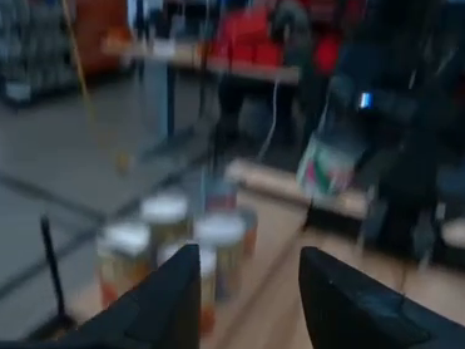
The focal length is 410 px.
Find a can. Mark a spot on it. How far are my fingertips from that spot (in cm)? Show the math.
Where the fingertips would meet: at (258, 269), depth ≈ 11.0 cm
Can: at (124, 237), depth ≈ 48.6 cm
Forward = object depth - fingertip depth = 48.6 - 11.0 = 37.6 cm
Right of the fingertips ≈ -12.5 cm
Down from the fingertips ≈ 2.8 cm
Straight-line distance = sqrt(forward^2 + right^2 + down^2) = sqrt(37.6^2 + (-12.5)^2 + 2.8^2) = 39.7 cm
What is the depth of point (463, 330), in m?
0.06
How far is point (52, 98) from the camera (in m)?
4.20
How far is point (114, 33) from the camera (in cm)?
296.3
